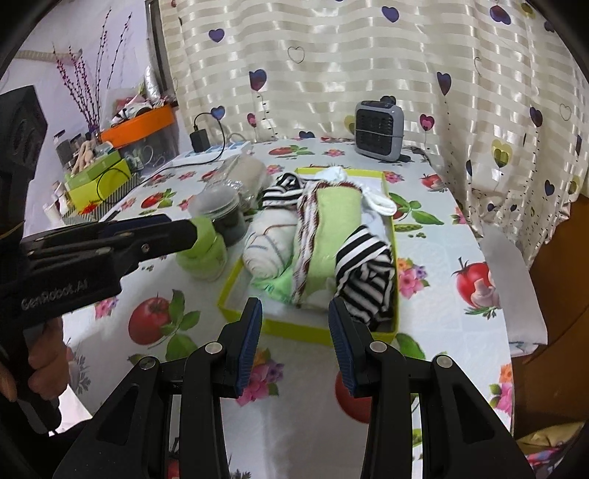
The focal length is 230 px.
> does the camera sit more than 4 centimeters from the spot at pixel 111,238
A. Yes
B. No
A
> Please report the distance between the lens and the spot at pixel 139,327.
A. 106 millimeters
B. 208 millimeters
B
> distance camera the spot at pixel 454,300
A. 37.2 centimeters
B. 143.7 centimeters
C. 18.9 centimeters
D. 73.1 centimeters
C
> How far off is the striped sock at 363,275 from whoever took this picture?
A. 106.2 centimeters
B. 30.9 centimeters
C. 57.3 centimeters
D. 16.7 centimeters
D
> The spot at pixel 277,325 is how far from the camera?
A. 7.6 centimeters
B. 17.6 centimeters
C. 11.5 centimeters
B
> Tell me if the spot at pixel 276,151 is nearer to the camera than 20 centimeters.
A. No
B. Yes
A
